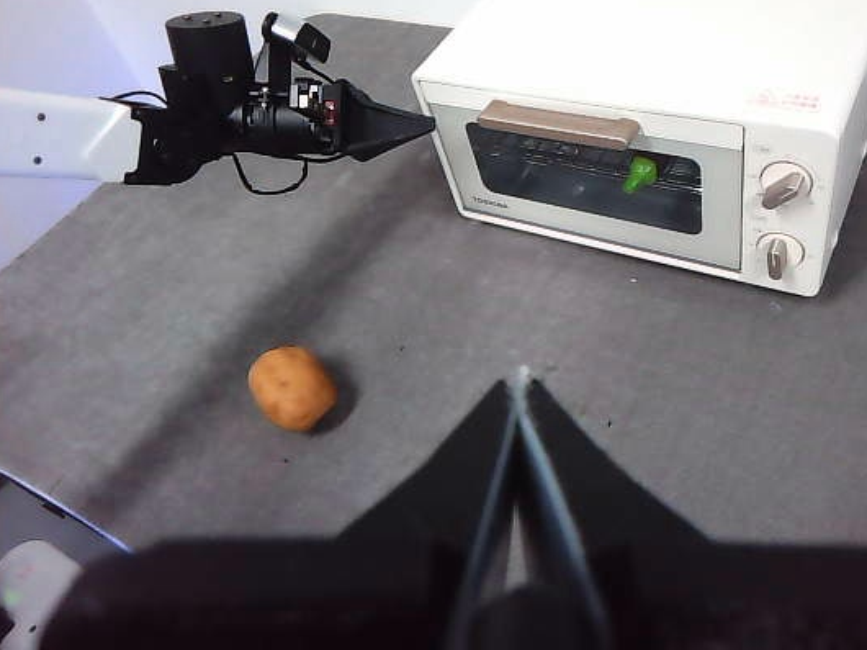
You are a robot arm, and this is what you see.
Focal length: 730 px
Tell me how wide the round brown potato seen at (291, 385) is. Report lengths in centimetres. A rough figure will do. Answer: 8 centimetres
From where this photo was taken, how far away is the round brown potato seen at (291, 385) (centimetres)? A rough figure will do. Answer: 63 centimetres
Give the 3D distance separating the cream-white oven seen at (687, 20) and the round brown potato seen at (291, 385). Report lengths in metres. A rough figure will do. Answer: 0.46 metres
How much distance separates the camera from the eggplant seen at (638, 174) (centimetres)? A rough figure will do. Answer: 62 centimetres
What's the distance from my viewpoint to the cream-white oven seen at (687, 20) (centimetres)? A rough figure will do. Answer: 63 centimetres
